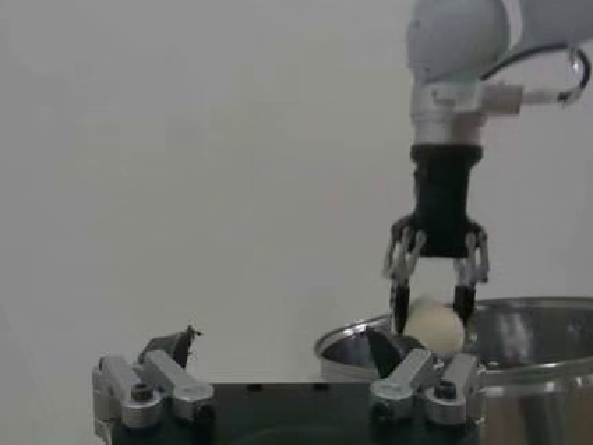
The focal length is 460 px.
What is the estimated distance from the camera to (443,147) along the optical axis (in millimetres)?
453

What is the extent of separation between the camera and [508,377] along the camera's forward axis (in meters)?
0.307

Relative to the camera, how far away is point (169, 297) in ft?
2.281

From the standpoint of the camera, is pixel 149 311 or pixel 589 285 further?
pixel 589 285

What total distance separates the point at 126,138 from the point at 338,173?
0.342 m

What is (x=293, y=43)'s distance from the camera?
760 mm

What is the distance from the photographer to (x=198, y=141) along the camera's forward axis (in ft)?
2.345

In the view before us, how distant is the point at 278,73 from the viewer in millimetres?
752

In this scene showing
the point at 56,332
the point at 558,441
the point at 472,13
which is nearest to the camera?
the point at 558,441

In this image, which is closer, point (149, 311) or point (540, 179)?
point (149, 311)

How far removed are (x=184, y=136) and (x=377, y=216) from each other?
0.340m

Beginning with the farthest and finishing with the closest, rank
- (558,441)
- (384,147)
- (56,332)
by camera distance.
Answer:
1. (384,147)
2. (56,332)
3. (558,441)

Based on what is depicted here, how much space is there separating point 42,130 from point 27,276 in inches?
8.63

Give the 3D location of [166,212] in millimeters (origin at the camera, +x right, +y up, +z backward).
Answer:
(-202, 15, -699)

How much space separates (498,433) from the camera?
0.308 m

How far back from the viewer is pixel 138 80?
694 mm

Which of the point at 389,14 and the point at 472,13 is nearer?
the point at 472,13

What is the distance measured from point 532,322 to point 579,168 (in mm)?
494

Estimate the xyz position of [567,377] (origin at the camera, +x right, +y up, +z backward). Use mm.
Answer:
(172, -99, -306)

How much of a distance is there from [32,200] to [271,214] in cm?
36.2

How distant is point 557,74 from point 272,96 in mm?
541

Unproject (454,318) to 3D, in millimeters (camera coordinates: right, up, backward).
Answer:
(156, -97, -473)

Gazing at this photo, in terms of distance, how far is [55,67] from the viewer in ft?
2.171
